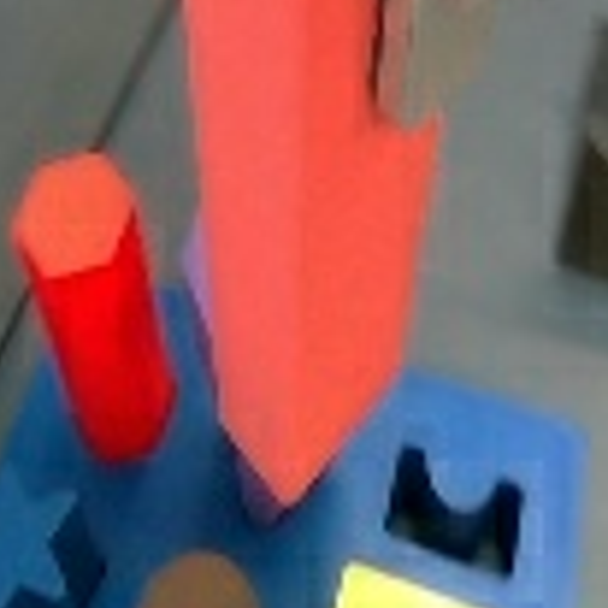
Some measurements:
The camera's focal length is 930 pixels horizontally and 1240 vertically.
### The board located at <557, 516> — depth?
It's 37.0 cm away.

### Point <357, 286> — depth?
It's 18.7 cm away.

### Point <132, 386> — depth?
It's 35.2 cm away.

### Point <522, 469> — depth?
It's 37.9 cm away.

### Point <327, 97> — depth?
It's 13.9 cm away.

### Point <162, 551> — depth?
It's 36.8 cm away.

